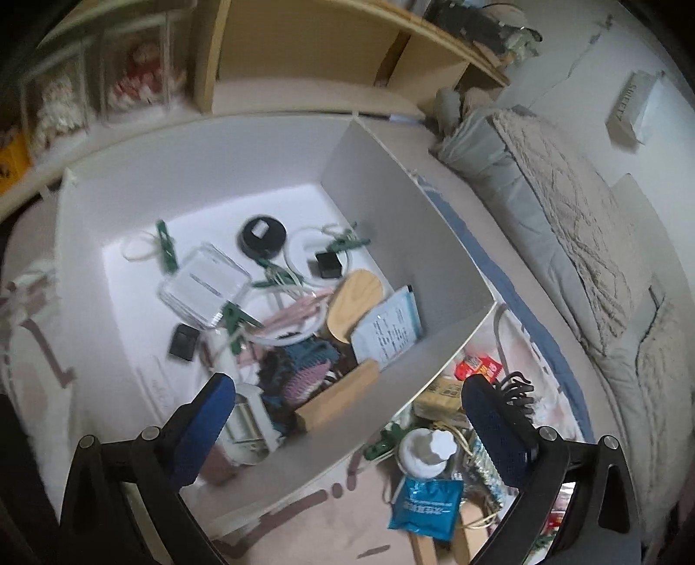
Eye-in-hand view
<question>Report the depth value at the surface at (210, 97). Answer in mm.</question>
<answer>311 millimeters</answer>
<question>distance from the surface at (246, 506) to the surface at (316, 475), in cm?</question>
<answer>4.5 centimeters</answer>
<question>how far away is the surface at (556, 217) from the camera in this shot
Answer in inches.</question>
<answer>19.3 inches</answer>
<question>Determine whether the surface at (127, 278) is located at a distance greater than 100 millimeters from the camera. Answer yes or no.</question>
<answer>yes</answer>
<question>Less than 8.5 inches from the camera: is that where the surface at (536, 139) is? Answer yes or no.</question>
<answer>no</answer>
